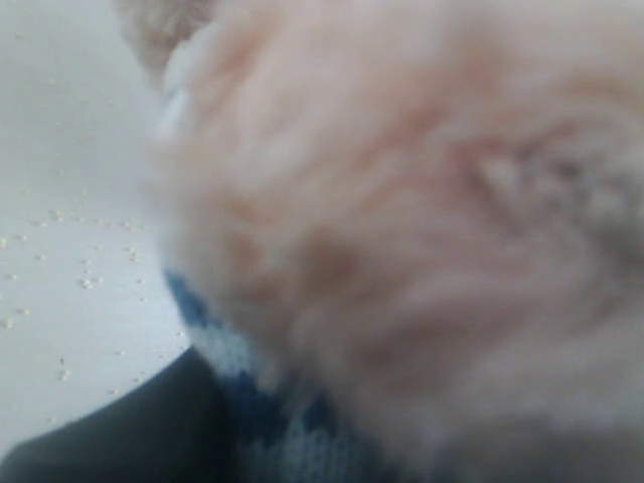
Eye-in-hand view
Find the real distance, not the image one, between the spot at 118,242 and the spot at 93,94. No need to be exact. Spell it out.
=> Sixty-four millimetres
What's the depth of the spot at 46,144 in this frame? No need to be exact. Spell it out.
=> One hundred ninety-five millimetres
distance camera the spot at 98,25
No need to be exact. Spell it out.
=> Two hundred twenty-two millimetres
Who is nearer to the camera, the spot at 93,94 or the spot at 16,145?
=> The spot at 16,145
